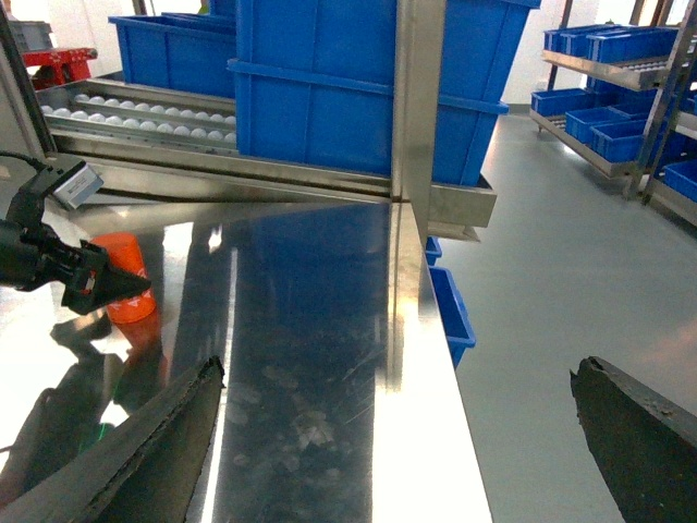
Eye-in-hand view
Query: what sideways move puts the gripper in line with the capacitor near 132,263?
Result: 23.4 cm left.
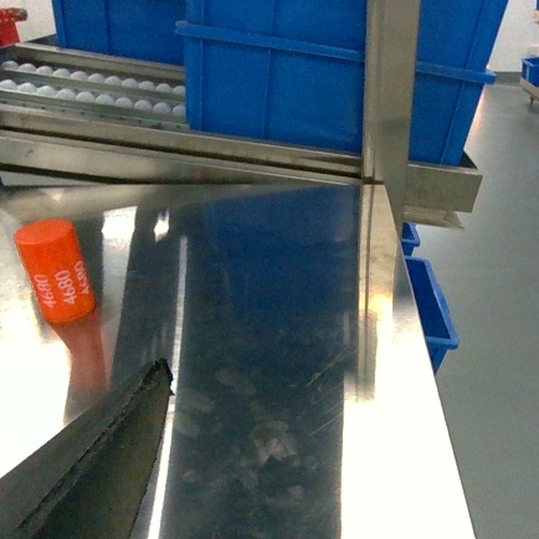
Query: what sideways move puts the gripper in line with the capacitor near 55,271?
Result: 24.3 cm left.
